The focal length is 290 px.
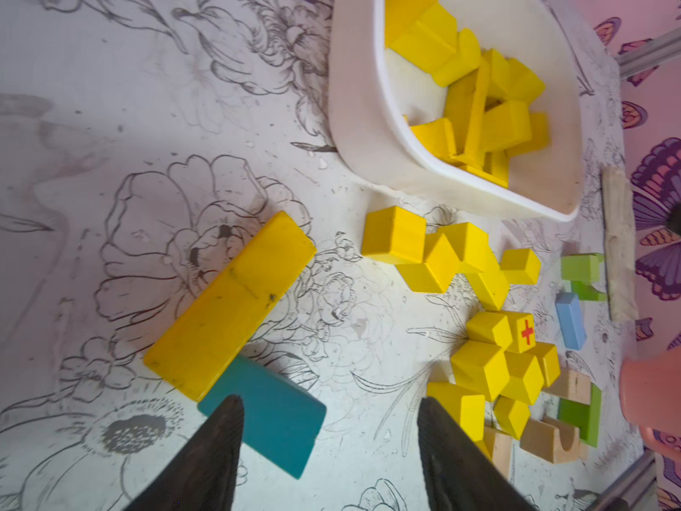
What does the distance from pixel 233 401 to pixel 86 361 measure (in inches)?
3.02

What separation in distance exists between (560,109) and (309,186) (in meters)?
0.261

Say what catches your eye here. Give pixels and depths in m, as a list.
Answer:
- teal block [264, 420]: 0.134 m
- yellow bar [230, 301]: 0.137 m

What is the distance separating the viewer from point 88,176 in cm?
12.0

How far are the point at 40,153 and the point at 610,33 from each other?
85.2cm

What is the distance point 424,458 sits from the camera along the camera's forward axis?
94 mm

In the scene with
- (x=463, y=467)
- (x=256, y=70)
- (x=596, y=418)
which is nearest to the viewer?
(x=463, y=467)

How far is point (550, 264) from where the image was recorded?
36.2 centimetres

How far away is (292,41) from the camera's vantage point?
17.8cm

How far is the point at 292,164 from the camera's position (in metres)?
0.174

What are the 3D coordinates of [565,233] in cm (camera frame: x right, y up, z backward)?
(30.4, 2.8, -39.4)

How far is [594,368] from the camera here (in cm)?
42.2

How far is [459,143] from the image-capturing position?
0.743ft

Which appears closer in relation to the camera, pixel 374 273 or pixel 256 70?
pixel 256 70

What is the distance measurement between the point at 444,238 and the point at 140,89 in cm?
19.3

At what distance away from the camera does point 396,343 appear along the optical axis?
0.213 meters

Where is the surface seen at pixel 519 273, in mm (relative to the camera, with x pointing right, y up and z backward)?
(173, -16, -283)

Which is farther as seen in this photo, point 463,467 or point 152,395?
point 152,395
